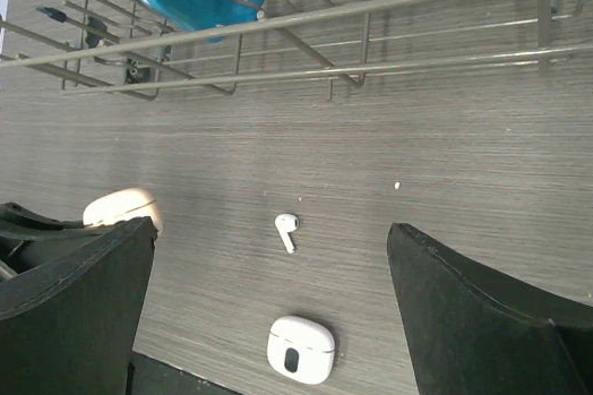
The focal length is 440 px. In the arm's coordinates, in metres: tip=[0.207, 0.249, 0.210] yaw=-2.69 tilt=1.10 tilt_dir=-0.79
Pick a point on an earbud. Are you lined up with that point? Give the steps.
Earbud: at (286, 222)
Where the gripper would land if lowered straight down: (421, 239)
Error right in the image ≈ -0.100 m
Error up in the image ≈ 0.013 m
Image right, in the arm's axes = (cos(yaw), sin(yaw)) = (cos(-2.69), sin(-2.69)) = (-0.900, -0.436)
Image up, in the arm's axes = (-sin(yaw), cos(yaw)) = (0.436, -0.900)
Move = error right × image right + error up × image up = -0.100 × (-0.900, -0.436) + 0.013 × (0.436, -0.900) = (0.096, 0.032) m
New position = tip + move = (0.207, 0.249) + (0.096, 0.032) = (0.303, 0.281) m
Length of the move = √(0.096² + 0.032²) = 0.101 m
Lined up (within 0.02 m)? 0.101 ≥ 0.02, so no
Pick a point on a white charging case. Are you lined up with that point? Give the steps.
White charging case: at (301, 346)
Where the gripper would land if lowered straight down: (421, 239)
Error right in the image ≈ -0.083 m
Error up in the image ≈ -0.079 m
Image right, in the arm's axes = (cos(yaw), sin(yaw)) = (cos(-2.69), sin(-2.69)) = (-0.900, -0.436)
Image up, in the arm's axes = (-sin(yaw), cos(yaw)) = (0.436, -0.900)
Move = error right × image right + error up × image up = -0.083 × (-0.900, -0.436) + (-0.079) × (0.436, -0.900) = (0.040, 0.107) m
New position = tip + move = (0.207, 0.249) + (0.040, 0.107) = (0.247, 0.356) m
Length of the move = √(0.040² + 0.107²) = 0.114 m
Lined up (within 0.02 m)? 0.114 ≥ 0.02, so no
